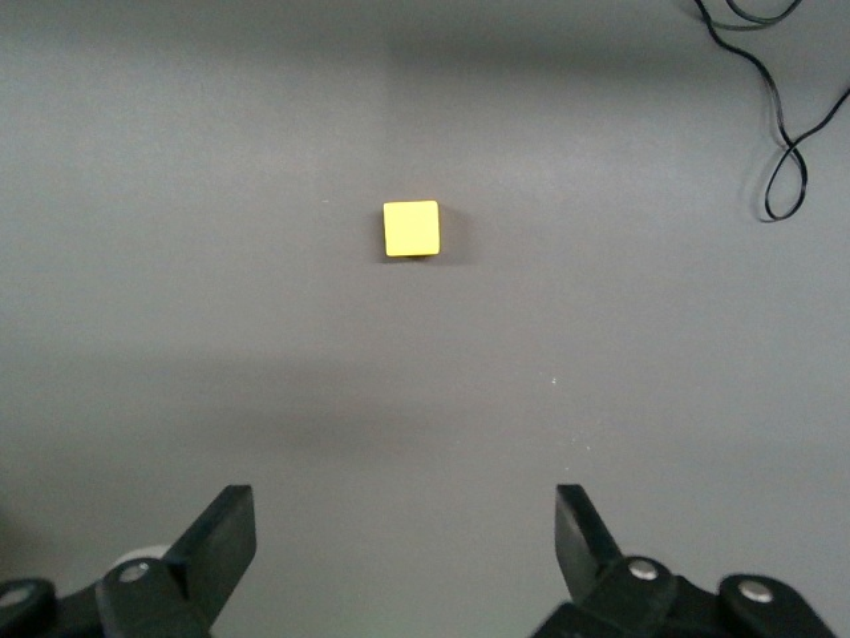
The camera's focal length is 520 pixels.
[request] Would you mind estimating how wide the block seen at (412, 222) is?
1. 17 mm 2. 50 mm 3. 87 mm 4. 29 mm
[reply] 2.
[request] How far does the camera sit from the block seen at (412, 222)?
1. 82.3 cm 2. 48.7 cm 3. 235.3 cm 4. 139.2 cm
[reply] 2.
